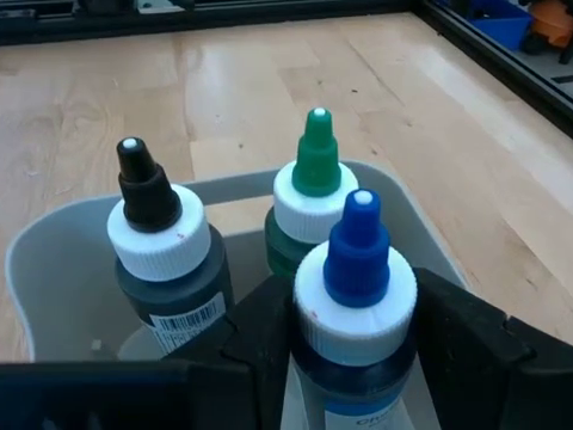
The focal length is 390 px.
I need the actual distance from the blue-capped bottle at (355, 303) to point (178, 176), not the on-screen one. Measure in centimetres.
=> About 21.5 centimetres
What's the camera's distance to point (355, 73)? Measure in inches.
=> About 14.6 inches
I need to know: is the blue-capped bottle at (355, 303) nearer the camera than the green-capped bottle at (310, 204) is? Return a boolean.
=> True
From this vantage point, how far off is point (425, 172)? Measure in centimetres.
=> About 27.3 centimetres
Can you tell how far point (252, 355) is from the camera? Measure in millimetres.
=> About 62 millimetres
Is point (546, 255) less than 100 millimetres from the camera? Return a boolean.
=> False
